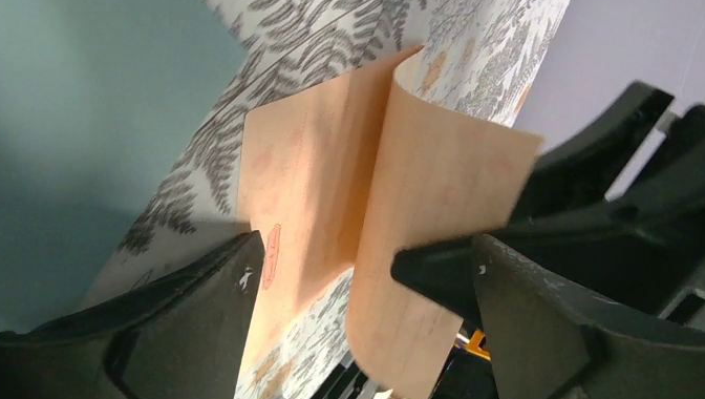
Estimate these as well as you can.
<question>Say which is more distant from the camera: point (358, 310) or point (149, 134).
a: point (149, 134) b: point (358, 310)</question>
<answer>b</answer>
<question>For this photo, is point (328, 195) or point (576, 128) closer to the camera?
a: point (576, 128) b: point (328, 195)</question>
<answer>b</answer>
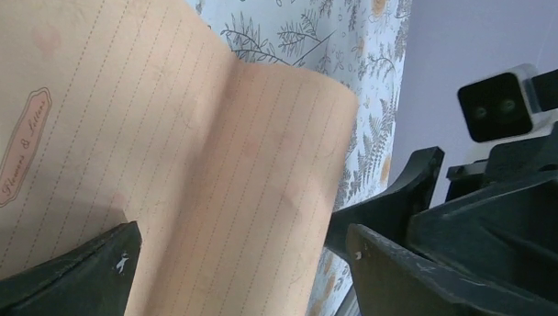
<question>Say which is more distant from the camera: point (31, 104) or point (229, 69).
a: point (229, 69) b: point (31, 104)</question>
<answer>a</answer>
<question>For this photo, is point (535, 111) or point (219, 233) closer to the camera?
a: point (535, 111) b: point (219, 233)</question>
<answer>b</answer>
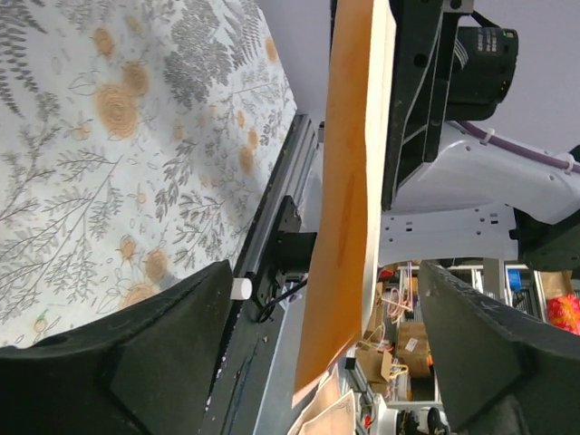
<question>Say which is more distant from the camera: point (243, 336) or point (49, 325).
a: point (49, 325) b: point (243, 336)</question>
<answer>b</answer>
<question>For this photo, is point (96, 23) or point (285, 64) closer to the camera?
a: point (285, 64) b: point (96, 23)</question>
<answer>b</answer>
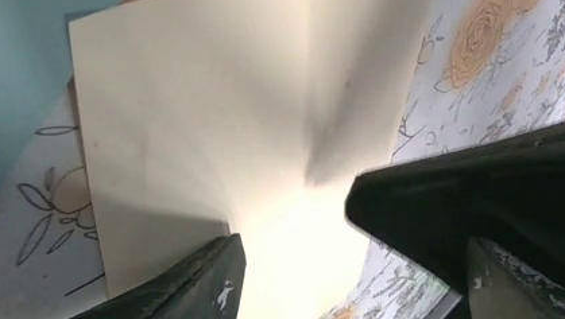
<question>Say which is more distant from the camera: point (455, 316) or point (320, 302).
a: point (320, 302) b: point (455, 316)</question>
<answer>b</answer>
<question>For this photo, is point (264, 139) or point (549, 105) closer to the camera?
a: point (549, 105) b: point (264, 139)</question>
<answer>b</answer>
